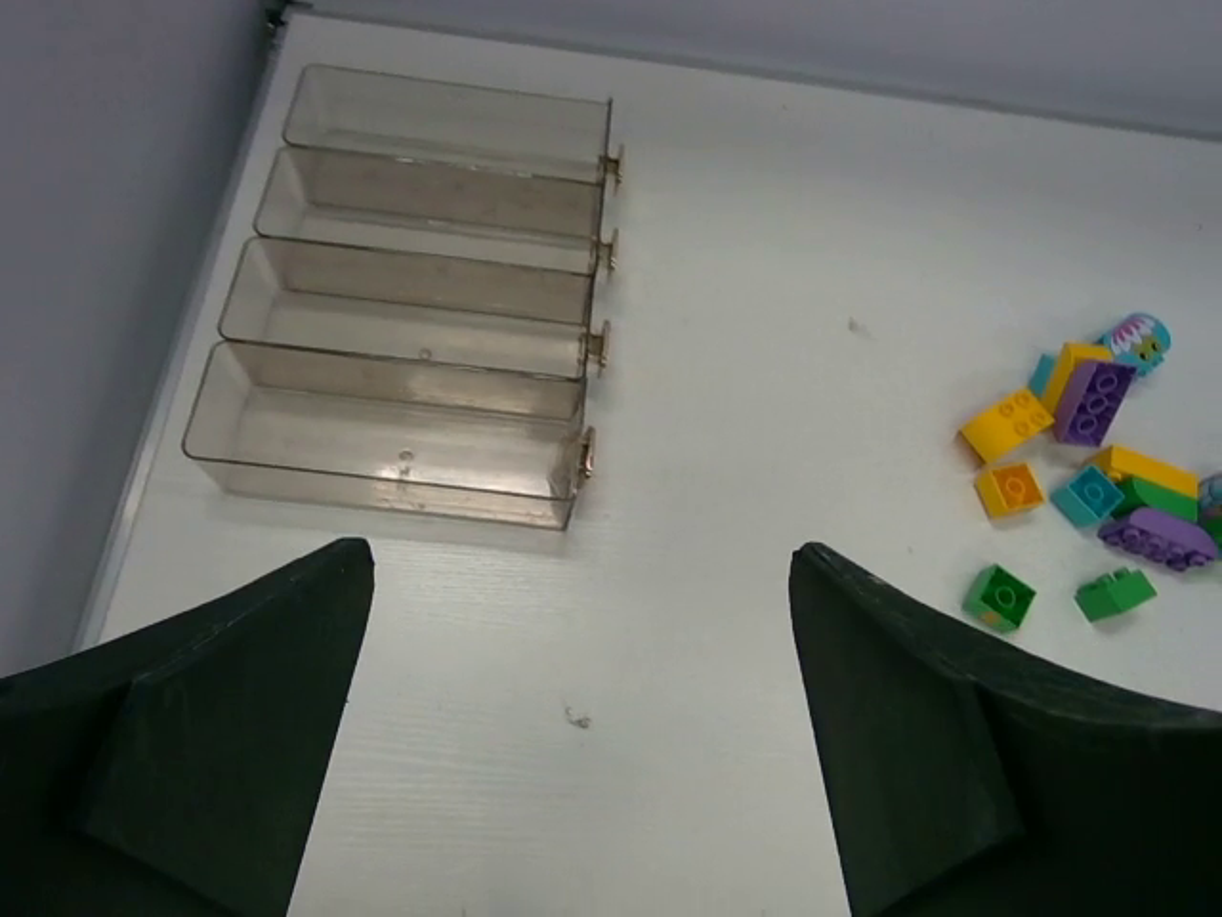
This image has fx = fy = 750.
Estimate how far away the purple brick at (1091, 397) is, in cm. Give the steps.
Physical span ≈ 5.9 cm
Opposite edges: (1069, 441), (1109, 363)
Span in pixels = √((1109 - 1069)² + (441 - 363)²) = 88 px
Distance from the camera = focal length · physical span / span in pixels = 750 · 5.9 / 88 = 50.3 cm
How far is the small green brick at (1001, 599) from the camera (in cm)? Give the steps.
Physical span ≈ 3.9 cm
Opposite edges: (972, 584), (1026, 612)
Span in pixels = √((1026 - 972)² + (612 - 584)²) = 61 px
Distance from the camera = focal length · physical span / span in pixels = 750 · 3.9 / 61 = 48.0 cm
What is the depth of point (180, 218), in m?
0.548
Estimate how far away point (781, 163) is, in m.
0.621
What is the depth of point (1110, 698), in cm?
7.5
